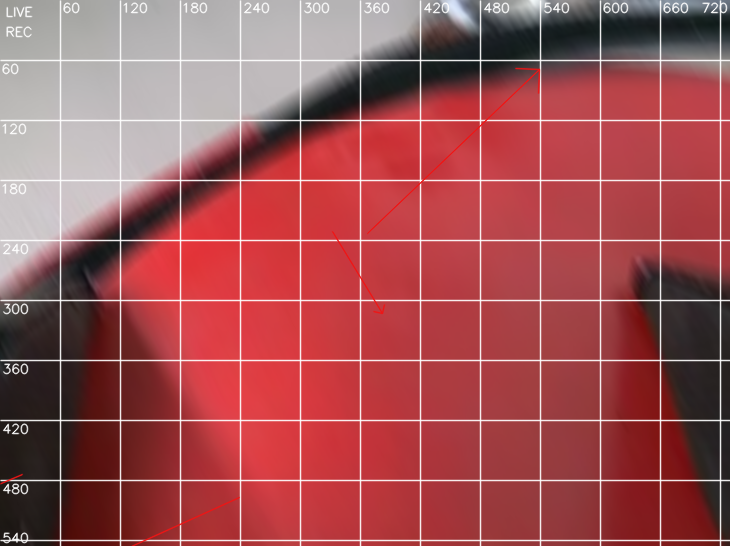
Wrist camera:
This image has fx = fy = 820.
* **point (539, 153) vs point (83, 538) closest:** point (83, 538)
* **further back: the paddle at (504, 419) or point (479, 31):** point (479, 31)
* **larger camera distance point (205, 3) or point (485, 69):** point (205, 3)
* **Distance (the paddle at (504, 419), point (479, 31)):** 5.7 cm
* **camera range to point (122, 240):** 11.2 cm
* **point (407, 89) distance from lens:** 11.8 cm
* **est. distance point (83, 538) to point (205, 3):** 10.9 cm
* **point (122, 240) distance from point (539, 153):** 5.8 cm
